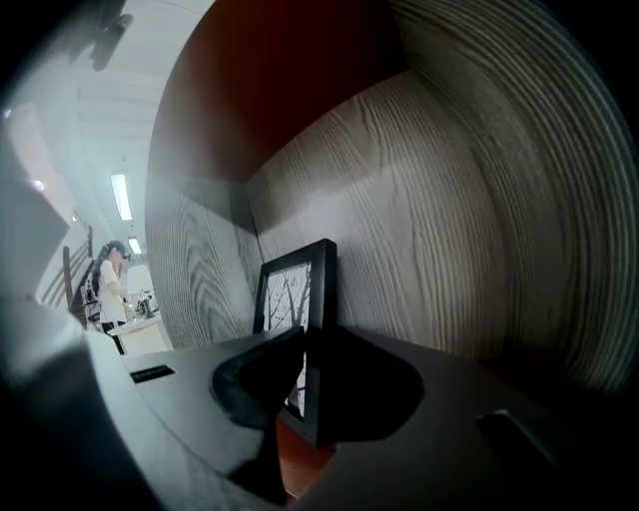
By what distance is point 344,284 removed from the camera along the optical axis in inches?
5.49

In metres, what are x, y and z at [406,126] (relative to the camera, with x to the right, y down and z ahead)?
(0.071, -0.101, 0.090)

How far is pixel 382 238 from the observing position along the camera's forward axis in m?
0.116

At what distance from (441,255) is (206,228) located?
0.231m

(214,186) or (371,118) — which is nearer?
(371,118)

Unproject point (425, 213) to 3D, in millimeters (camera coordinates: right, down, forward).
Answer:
(79, -29, 96)

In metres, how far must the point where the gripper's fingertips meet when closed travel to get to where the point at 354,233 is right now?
0.083

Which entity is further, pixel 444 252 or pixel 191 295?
pixel 191 295

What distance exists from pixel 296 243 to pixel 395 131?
143 millimetres

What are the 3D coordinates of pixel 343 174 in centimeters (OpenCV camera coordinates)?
(2.3, -7.1, 12.6)

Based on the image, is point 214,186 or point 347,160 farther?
point 214,186

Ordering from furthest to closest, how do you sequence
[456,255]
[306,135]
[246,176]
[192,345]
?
1. [246,176]
2. [306,135]
3. [192,345]
4. [456,255]

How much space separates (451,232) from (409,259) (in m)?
0.037

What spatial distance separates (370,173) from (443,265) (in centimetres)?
9.3

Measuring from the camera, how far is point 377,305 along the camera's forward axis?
4.89 inches

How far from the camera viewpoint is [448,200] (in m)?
0.085

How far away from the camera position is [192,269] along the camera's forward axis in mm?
130

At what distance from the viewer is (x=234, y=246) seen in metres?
0.178

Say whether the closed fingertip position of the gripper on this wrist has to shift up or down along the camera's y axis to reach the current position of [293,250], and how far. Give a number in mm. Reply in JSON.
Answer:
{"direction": "up", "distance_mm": 56}

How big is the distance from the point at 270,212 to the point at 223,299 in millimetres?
119

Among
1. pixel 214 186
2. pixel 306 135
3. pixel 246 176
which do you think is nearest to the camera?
pixel 306 135

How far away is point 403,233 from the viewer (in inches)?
4.20

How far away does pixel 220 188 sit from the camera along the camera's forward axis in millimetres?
175

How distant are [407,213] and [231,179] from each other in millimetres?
219

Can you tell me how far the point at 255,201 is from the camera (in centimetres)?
19.8

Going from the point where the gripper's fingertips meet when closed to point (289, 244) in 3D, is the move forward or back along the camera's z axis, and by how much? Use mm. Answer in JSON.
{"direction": "forward", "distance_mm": 65}

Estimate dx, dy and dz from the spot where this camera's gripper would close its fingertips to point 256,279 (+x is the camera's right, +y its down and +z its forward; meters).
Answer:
(-0.076, -0.016, 0.085)
